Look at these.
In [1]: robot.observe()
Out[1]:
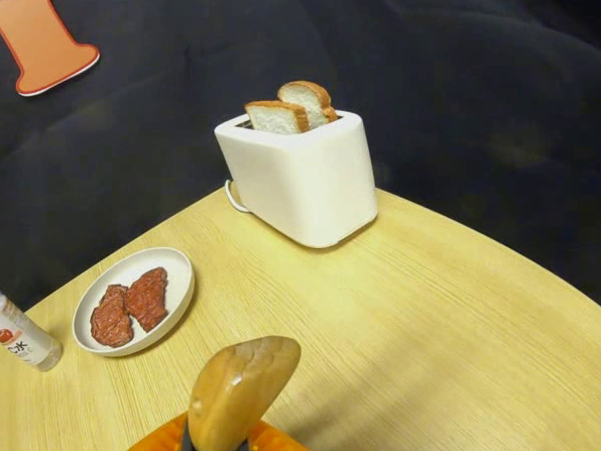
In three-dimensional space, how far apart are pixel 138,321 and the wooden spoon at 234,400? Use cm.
Looks like 31.9 cm.

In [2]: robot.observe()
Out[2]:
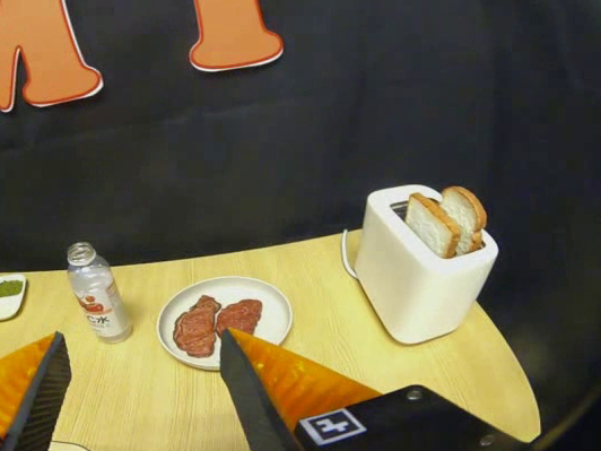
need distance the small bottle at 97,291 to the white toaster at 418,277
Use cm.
Estimated: 40.2 cm.

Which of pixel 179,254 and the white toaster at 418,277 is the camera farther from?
Probably pixel 179,254.

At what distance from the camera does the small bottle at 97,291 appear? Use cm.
The camera is 41.2 cm from the small bottle at 97,291.

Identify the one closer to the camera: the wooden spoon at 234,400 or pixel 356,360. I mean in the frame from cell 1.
Closer: the wooden spoon at 234,400

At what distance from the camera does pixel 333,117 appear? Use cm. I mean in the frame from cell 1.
34.2 cm from the camera.

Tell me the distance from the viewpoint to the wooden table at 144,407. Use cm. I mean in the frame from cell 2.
Its depth is about 38.3 cm.

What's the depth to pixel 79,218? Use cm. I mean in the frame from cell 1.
Looks like 50.4 cm.

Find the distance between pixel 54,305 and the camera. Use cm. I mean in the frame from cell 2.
53.4 cm or so.

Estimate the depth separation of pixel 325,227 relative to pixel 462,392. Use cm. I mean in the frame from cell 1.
It's 15.3 cm deeper.

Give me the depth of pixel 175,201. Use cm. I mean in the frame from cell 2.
Maybe 64.4 cm.

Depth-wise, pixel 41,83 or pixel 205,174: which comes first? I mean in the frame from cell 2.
That's pixel 41,83.

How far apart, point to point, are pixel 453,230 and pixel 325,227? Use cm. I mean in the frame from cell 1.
Straight line: 16.8 cm.

